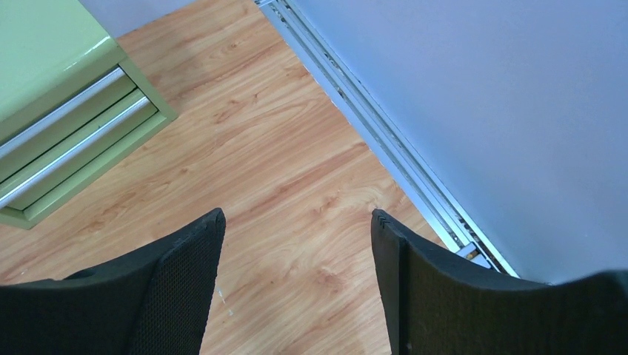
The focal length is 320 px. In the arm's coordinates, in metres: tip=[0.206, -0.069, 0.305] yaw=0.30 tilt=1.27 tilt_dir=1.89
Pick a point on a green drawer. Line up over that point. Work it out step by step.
Green drawer: at (79, 148)
Going straight down, the gripper lands at: (319, 277)
Error right in the image ≈ -0.328 m
Error up in the image ≈ 0.164 m
Image right, in the arm's axes = (cos(yaw), sin(yaw)) = (cos(0.30), sin(0.30)) = (0.955, 0.296)
Image up, in the arm's axes = (-sin(yaw), cos(yaw)) = (-0.296, 0.955)
Move = error right × image right + error up × image up = -0.328 × (0.955, 0.296) + 0.164 × (-0.296, 0.955) = (-0.362, 0.060) m
Target = tip + move = (0.206, -0.069) + (-0.362, 0.060) = (-0.156, -0.009) m
Distance to move = √((-0.362)² + 0.060²) = 0.367 m
Lined up already (within 0.02 m)? 0.367 ≥ 0.02, so no
